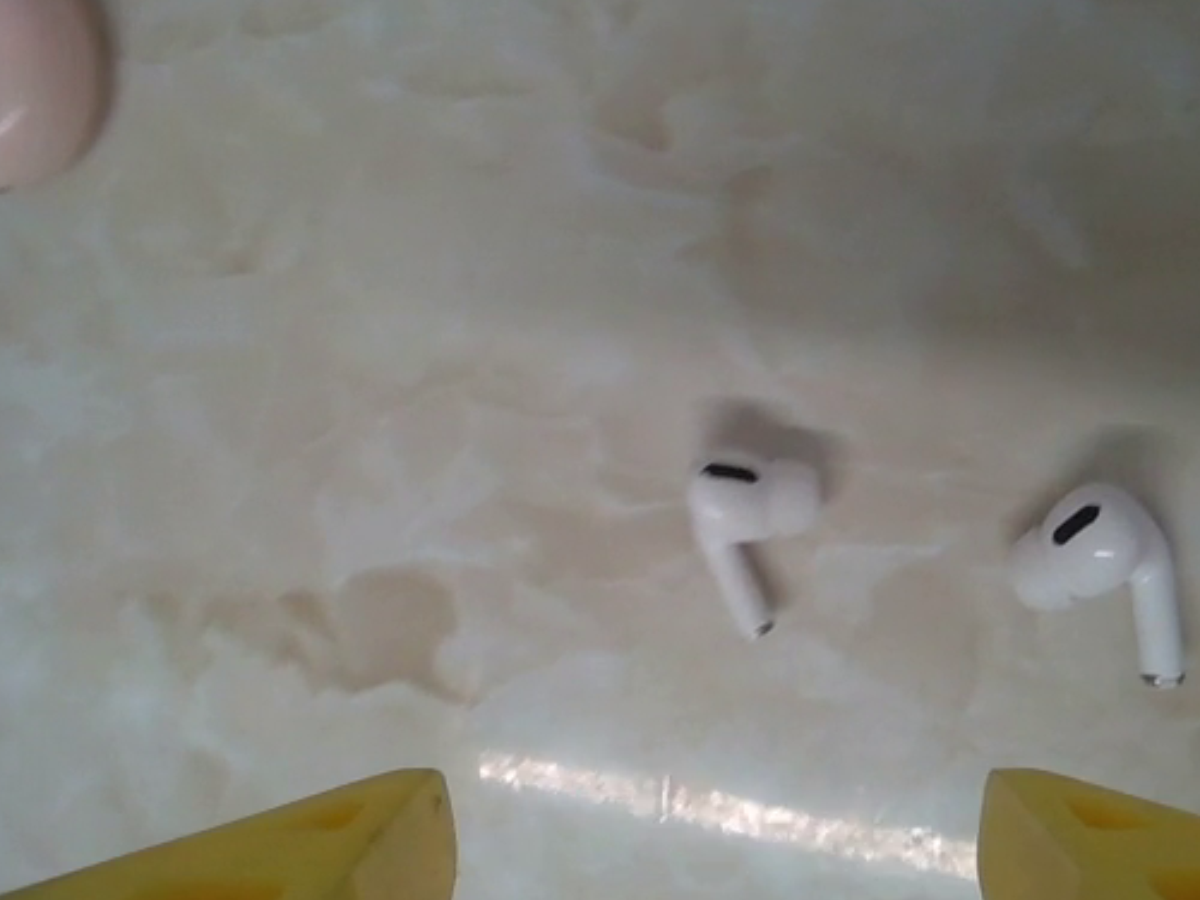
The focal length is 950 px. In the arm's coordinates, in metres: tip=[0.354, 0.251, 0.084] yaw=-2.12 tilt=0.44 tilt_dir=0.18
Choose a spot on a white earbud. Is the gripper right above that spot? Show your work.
White earbud: at (1098, 543)
Spot straight below the gripper: (838, 616)
Error right in the picture ~ 0.040 m
Error up in the picture ~ 0.017 m
Picture right, in the arm's axes = (cos(yaw), sin(yaw)) = (cos(-2.12), sin(-2.12)) = (-0.522, -0.853)
Picture up, in the arm's axes = (-sin(yaw), cos(yaw)) = (0.853, -0.522)
Move = error right * picture right + error up * picture up = 0.040 * (-0.522, -0.853) + 0.017 * (0.853, -0.522) = (-0.006, -0.043) m
Target = tip + move = (0.354, 0.251) + (-0.006, -0.043) = (0.348, 0.208) m
Length of the move = sqrt((-0.006)**2 + (-0.043)**2) = 0.043 m
Lined up (within 0.02 m)? 0.043 >= 0.02, so no
